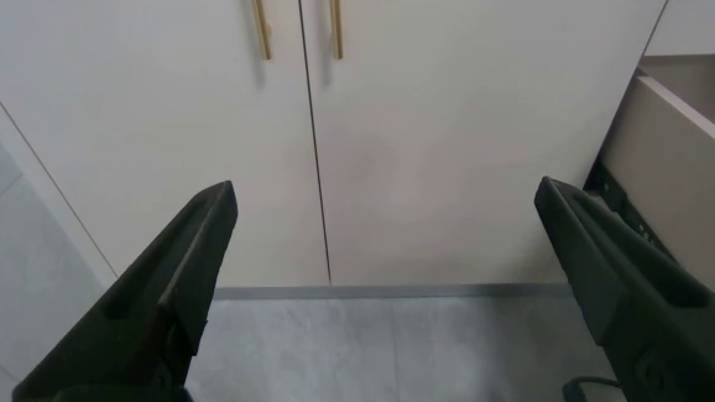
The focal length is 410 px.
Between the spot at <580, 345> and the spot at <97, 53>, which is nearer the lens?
The spot at <97, 53>
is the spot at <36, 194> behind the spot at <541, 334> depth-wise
No
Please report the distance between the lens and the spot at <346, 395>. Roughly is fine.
About 71 centimeters
